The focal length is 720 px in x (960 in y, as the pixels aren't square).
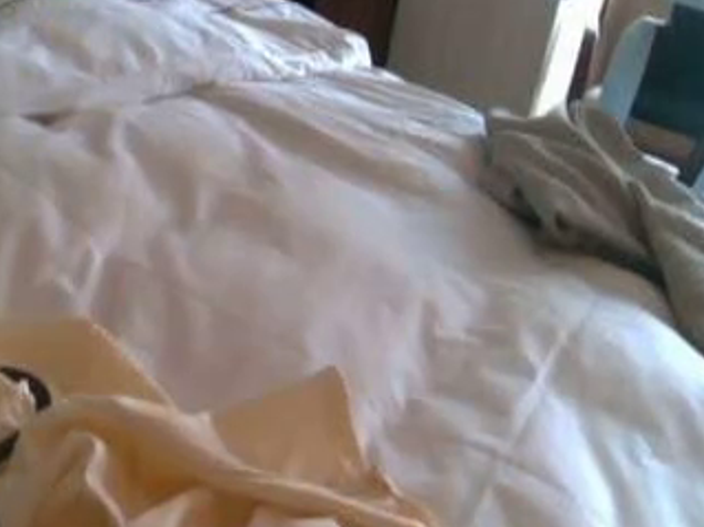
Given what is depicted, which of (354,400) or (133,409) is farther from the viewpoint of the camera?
(354,400)

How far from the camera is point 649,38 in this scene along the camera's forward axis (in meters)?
1.547

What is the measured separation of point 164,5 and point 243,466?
0.961 m

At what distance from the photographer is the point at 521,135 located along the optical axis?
1.094 metres

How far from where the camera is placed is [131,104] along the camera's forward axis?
3.119 feet

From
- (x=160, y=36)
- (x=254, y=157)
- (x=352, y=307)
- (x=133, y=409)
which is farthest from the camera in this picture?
(x=160, y=36)

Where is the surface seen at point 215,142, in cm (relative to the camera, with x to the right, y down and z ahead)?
(-17.5, -11.4, 90.9)

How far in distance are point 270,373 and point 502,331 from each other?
245 millimetres

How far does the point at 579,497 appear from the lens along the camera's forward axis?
50.2cm

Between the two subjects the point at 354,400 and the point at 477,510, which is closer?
the point at 477,510

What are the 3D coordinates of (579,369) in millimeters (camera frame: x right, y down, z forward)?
(193, 71, 658)

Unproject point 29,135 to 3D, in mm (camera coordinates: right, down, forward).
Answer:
(-351, -106, 754)

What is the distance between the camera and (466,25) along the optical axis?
3.328 m

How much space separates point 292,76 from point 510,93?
2126 millimetres

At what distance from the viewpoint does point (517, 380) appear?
0.616 m

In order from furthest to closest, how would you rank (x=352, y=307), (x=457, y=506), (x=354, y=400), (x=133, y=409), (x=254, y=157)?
1. (x=254, y=157)
2. (x=352, y=307)
3. (x=354, y=400)
4. (x=457, y=506)
5. (x=133, y=409)

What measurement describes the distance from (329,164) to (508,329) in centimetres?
34.5

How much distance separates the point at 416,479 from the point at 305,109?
714 millimetres

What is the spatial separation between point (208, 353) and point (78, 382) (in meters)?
0.110

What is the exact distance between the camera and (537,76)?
3.233 metres

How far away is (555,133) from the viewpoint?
1.129 m

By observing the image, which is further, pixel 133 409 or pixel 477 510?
pixel 477 510

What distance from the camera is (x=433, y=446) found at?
0.518m
